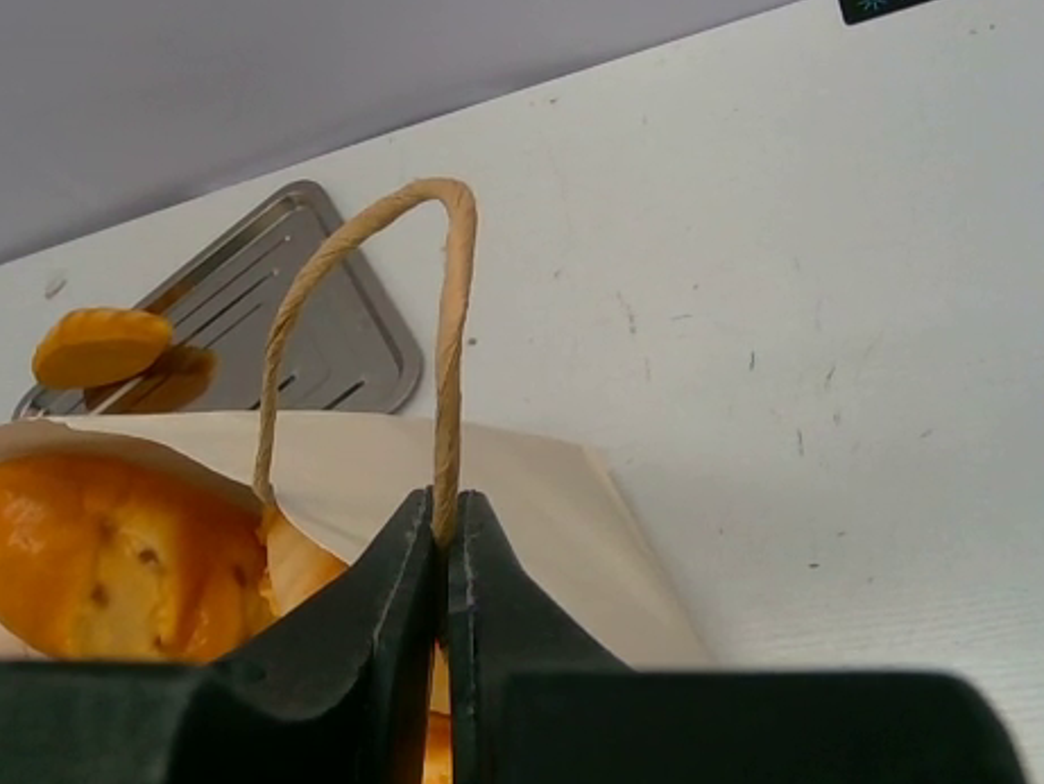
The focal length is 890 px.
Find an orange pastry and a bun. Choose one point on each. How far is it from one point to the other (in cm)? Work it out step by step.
Orange pastry: pixel (93, 347), depth ≈ 69.7 cm
Bun: pixel (105, 558), depth ≈ 31.8 cm
Gap in the image plane ≈ 20.1 cm
Depth gap = 69.7 − 31.8 = 37.9 cm
Total distance = √(gap in the image plane² + depth gap²) = √(20.1² + 37.9²) = 42.9 cm
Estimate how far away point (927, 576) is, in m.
0.44
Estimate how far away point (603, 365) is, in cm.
56.3
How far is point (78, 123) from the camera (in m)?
0.73
